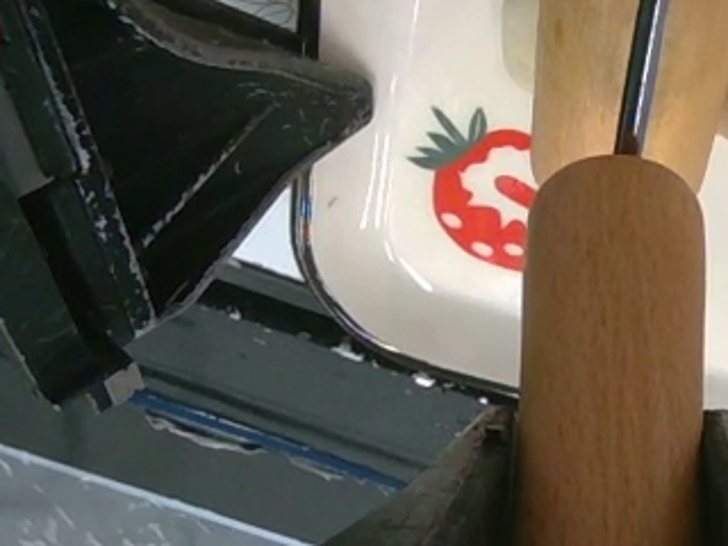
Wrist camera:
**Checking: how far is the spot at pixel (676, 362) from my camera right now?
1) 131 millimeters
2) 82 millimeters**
1

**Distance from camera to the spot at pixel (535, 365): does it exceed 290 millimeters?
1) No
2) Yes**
1

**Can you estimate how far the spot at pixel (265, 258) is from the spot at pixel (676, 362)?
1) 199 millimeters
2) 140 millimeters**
1

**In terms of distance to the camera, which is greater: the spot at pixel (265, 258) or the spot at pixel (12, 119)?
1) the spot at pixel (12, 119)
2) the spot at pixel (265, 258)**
2

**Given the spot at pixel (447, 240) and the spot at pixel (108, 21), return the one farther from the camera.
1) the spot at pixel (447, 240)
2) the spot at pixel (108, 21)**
1

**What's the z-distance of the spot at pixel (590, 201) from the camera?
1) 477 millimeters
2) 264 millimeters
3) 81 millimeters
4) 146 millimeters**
4

